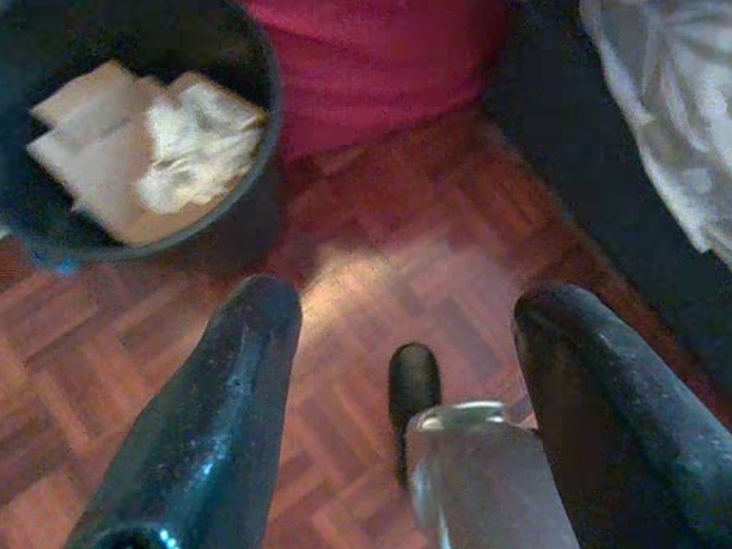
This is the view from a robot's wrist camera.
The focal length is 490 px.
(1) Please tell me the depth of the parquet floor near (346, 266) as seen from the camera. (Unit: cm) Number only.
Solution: 67.8
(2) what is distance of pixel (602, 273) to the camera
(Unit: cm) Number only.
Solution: 68.2
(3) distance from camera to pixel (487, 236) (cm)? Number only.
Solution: 69.1
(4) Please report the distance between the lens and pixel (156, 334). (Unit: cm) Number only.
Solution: 66.4
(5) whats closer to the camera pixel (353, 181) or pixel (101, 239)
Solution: pixel (101, 239)
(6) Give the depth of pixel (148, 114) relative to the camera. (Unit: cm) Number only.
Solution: 55.9
